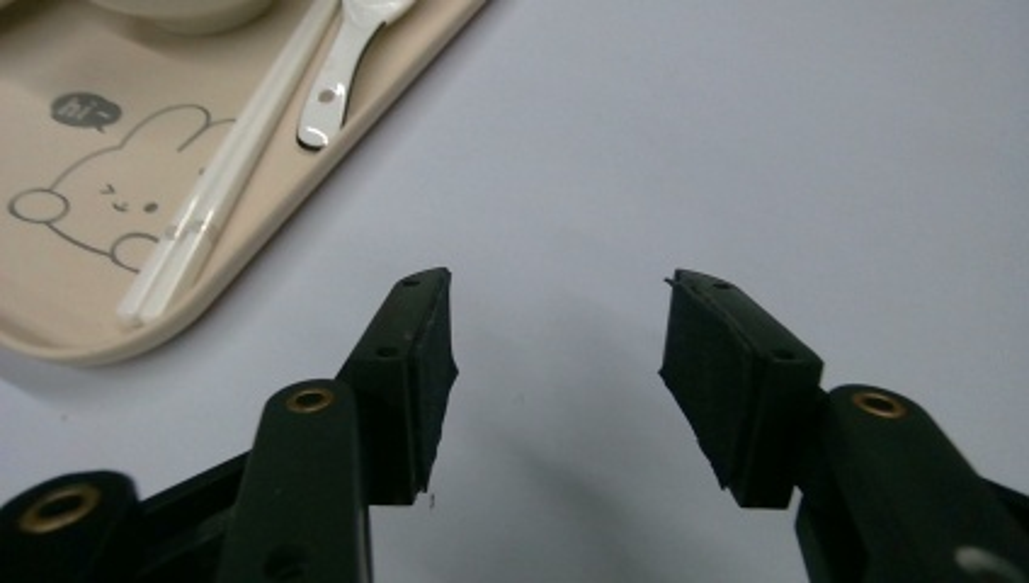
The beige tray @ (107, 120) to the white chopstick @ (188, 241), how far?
~0.083 m
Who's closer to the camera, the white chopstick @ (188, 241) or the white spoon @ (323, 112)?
the white chopstick
